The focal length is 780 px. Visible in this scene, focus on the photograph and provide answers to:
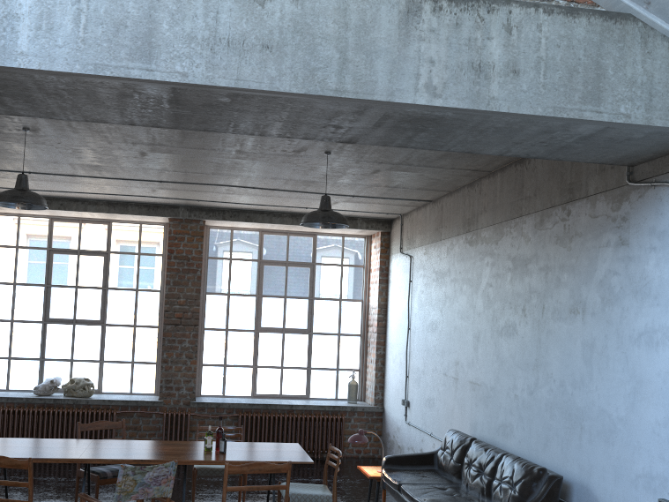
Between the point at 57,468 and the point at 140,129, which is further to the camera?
the point at 57,468

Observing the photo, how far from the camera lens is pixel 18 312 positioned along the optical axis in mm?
12578

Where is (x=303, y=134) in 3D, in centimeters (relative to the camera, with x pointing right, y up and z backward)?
(-21, 78, -528)

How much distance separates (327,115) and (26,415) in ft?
28.9

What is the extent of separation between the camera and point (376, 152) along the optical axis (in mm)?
7904

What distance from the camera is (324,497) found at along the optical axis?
7.31m

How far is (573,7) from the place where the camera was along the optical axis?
4.67 metres

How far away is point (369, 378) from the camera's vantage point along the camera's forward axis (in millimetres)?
13139

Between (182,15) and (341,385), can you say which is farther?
(341,385)

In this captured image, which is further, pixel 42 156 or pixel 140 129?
pixel 42 156

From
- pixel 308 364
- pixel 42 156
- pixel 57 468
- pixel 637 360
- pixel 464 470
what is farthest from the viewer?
pixel 308 364

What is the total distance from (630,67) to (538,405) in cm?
351

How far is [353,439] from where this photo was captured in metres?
8.96

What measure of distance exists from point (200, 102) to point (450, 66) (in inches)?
57.7

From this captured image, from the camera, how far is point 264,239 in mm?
13406

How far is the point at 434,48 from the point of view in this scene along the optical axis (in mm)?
4493

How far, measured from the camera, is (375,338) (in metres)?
12.9

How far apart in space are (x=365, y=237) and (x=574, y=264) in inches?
283

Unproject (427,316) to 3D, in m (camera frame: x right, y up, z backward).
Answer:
(1.26, -0.89, -10.69)

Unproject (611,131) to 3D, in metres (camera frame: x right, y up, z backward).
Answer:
(1.71, 0.74, -4.89)

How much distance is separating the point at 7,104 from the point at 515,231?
197 inches

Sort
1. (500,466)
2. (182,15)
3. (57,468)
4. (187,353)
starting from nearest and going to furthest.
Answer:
(182,15), (500,466), (57,468), (187,353)

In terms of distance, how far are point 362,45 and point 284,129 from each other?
953 millimetres
